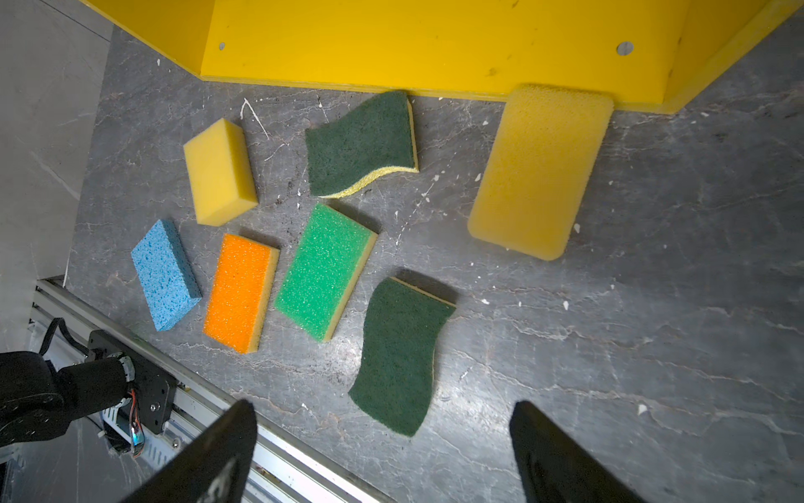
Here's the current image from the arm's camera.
how far is the light blue sponge away from the gripper tips
A rough figure will do.
Answer:
399 mm
